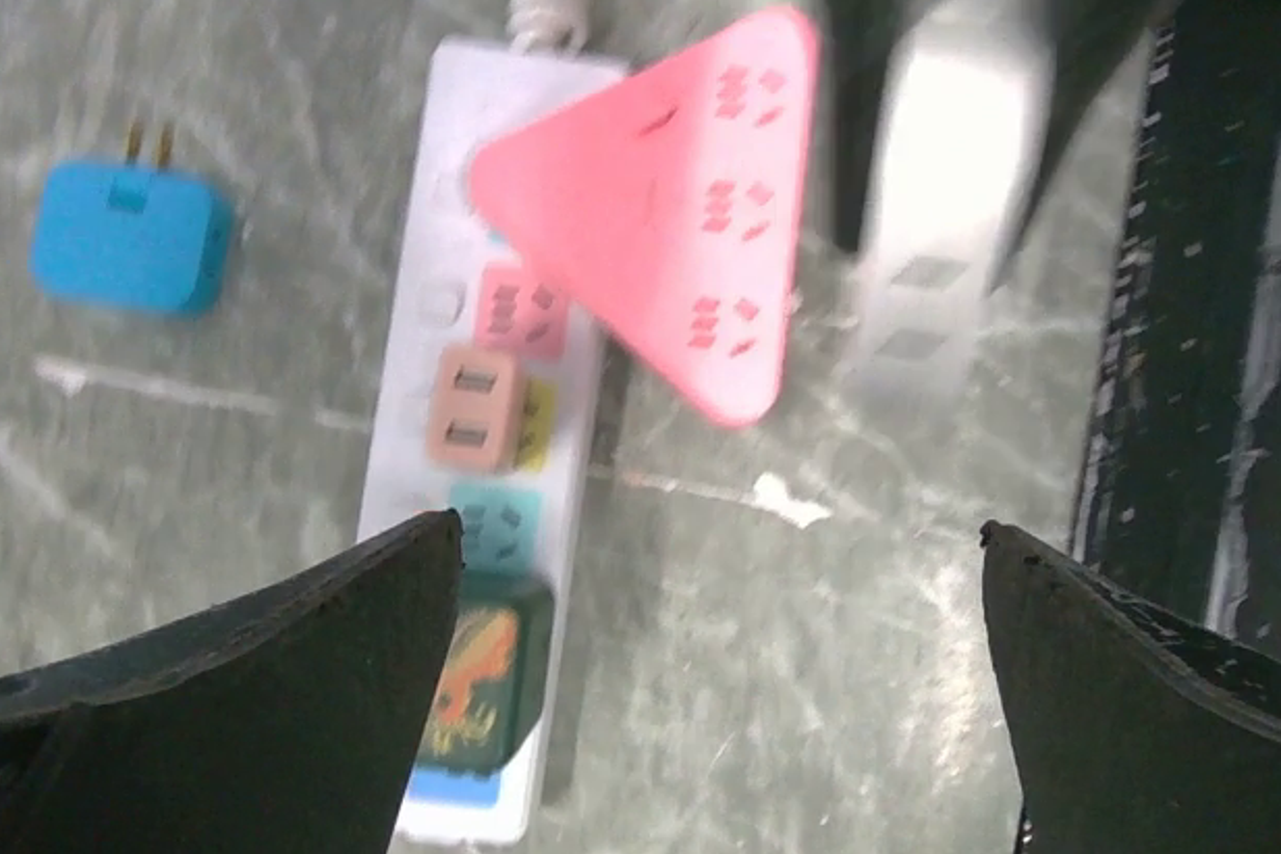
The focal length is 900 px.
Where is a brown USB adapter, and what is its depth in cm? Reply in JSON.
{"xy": [480, 383], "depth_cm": 29.9}
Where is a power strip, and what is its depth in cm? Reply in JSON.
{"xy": [468, 302], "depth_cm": 34.0}
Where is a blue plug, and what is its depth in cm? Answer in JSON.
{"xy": [131, 244], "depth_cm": 34.7}
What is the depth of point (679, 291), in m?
0.317
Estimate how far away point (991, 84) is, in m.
0.105
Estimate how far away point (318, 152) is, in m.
0.369
